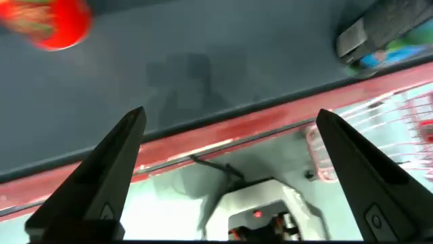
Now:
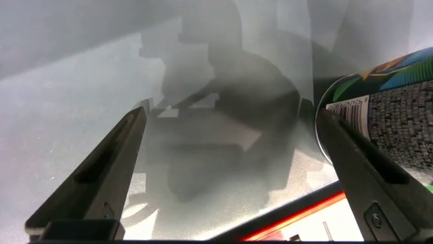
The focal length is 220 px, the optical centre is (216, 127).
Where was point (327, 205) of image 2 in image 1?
[360, 90]
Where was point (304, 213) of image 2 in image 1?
[349, 93]
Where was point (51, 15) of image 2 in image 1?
out of view
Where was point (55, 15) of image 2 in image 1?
out of view
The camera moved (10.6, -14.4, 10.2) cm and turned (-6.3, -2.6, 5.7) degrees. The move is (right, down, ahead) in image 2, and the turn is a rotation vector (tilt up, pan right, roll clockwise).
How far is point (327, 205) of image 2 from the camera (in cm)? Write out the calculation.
Same point in image 1: (360, 90)
Lens distortion: small
With the camera's turn undone = (360, 90) rotated by (6.3, 2.6, -5.7) degrees = (373, 47)
Parallax in y = 47 − 205 = -158 px
Pixels from centre = 47 − 127 = -80 px
Depth = (focal length × move down − pixels from centre × move ahead) / parallax = (220 × (-14.4) − (-80) × 10.2) / (-158) = (-3168 − (-816)) / (-158) = -2352 / (-158) = 14.9 cm
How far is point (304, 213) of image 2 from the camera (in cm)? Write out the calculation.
Same point in image 1: (349, 93)
Lens distortion: small
With the camera's turn undone = (349, 93) rotated by (6.3, 2.6, -5.7) degrees = (361, 52)
Parallax in y = 52 − 213 = -161 px
Pixels from centre = 52 − 127 = -75 px
Depth = (focal length × move down − pixels from centre × move ahead) / parallax = (220 × (-14.4) − (-75) × 10.2) / (-161) = (-3168 − (-765)) / (-161) = -2403 / (-161) = 14.9 cm
